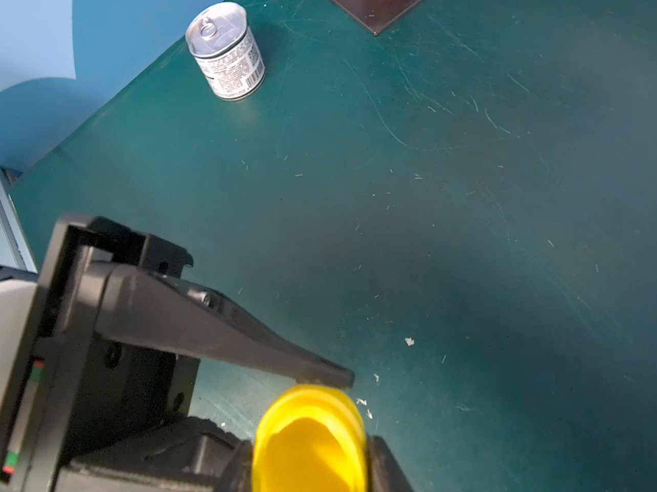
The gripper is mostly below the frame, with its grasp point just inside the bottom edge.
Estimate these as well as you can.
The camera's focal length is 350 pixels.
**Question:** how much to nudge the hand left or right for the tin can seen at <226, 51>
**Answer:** From here, 3.5 inches left.

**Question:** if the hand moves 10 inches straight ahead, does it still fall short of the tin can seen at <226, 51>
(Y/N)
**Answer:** Y

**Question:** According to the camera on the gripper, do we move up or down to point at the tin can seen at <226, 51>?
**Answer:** Go up to aim at the tin can seen at <226, 51>.

